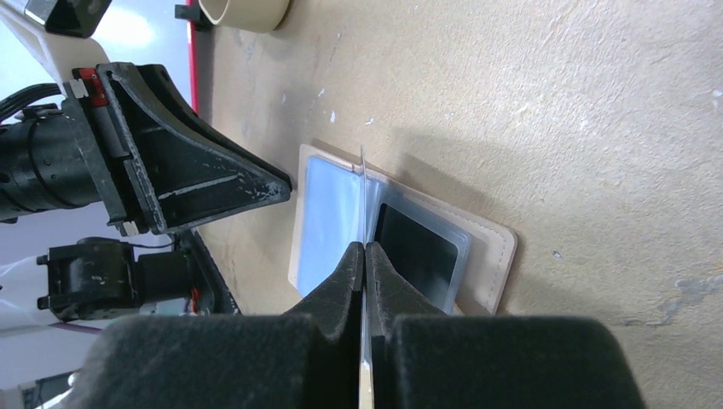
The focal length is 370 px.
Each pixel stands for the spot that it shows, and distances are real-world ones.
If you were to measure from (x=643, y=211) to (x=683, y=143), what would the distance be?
0.067 ft

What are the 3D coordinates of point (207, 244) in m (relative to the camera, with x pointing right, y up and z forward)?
(-0.205, -0.042, 0.470)

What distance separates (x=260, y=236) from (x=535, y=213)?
0.835 ft

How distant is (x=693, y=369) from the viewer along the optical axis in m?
0.099

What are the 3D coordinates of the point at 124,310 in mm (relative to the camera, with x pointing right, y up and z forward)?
(-271, -111, 408)

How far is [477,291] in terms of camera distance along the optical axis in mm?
149

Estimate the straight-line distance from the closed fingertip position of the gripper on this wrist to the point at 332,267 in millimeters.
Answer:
77

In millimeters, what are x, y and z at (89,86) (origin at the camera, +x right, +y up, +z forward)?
(-149, 66, 195)

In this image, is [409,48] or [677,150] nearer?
[677,150]

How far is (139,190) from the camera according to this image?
0.216 m

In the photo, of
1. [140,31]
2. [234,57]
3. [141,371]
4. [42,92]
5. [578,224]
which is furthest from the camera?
[140,31]

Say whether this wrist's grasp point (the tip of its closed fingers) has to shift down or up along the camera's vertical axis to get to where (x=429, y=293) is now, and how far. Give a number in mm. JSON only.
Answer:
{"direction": "down", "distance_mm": 21}

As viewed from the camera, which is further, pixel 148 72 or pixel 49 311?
pixel 49 311

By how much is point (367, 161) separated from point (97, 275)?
0.357m

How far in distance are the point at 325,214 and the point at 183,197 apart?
0.092 m

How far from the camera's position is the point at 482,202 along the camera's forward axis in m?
0.148

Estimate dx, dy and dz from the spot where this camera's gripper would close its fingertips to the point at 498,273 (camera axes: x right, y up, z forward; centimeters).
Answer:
(5.2, -0.9, -0.7)

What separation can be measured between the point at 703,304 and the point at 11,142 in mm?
317

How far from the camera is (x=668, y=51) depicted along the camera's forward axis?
9.9 cm

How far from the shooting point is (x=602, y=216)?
0.114 m

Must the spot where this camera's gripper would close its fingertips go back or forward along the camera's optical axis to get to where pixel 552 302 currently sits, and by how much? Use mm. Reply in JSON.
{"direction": "back", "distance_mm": 22}

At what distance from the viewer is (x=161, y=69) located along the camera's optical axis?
0.240 meters

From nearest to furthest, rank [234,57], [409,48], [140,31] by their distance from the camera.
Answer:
1. [409,48]
2. [234,57]
3. [140,31]

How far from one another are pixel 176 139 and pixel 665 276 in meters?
0.240

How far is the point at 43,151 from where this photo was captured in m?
0.209

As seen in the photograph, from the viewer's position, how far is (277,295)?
309 millimetres

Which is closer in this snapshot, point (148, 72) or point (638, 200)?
point (638, 200)
